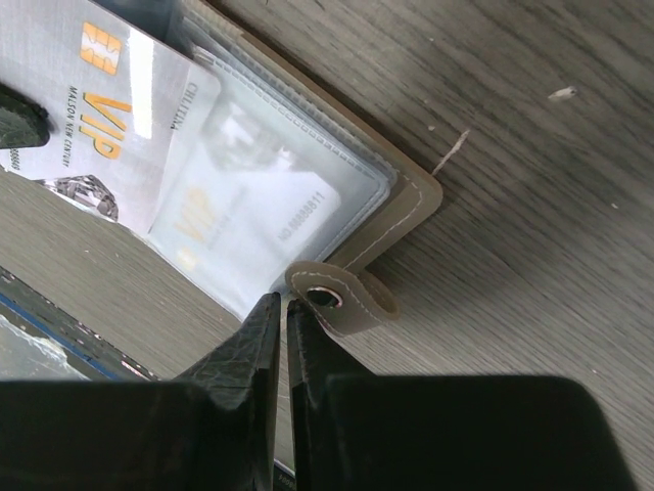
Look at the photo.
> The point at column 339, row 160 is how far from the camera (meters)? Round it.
0.10
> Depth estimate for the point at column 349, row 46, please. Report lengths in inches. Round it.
4
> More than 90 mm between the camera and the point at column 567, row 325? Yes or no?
yes
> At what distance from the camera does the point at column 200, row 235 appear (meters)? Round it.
0.14
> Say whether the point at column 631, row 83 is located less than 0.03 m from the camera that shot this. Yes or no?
no
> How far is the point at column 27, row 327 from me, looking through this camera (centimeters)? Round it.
34
